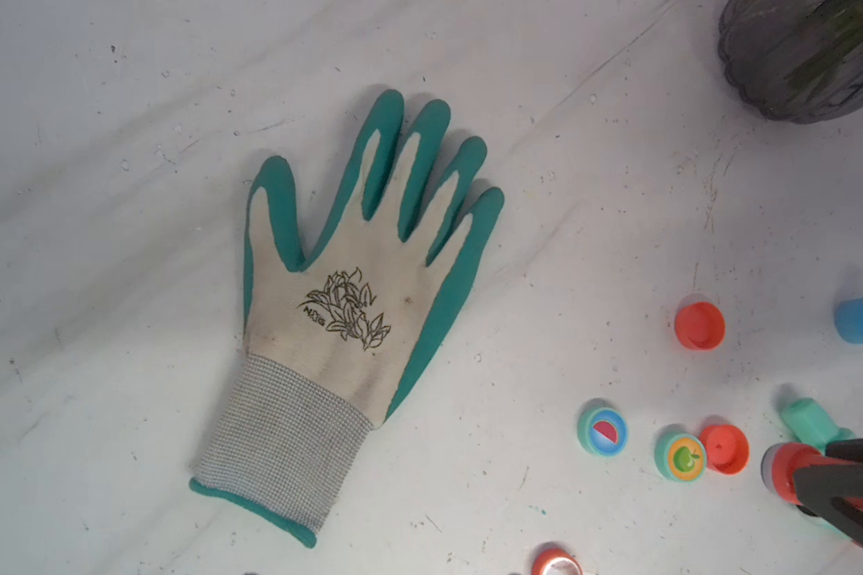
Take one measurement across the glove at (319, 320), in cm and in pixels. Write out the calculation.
Real size: about 21.5 cm
Edge pixels: (231, 501), (425, 105)
Apparent size = sqrt((425 - 231)^2 + (501 - 105)^2) = 441 px
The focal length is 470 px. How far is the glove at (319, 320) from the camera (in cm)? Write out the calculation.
Depth = focal length * real size / apparent size = 470 * 21.5 / 441 = 22.9 cm
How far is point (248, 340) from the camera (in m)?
0.238
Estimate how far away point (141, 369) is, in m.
0.244
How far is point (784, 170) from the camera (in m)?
0.295
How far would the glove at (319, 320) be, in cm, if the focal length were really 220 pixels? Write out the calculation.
Depth = focal length * real size / apparent size = 220 * 21.5 / 441 = 10.7 cm
